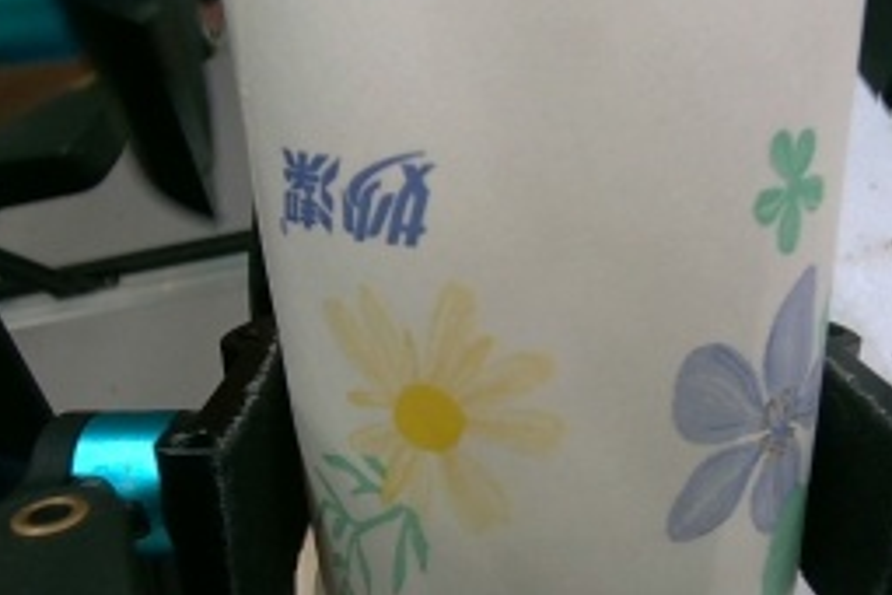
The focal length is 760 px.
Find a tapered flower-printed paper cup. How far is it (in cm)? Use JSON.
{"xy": [547, 155], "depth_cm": 6.0}
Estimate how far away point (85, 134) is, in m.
0.36
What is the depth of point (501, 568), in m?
0.07
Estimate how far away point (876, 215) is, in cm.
28.6
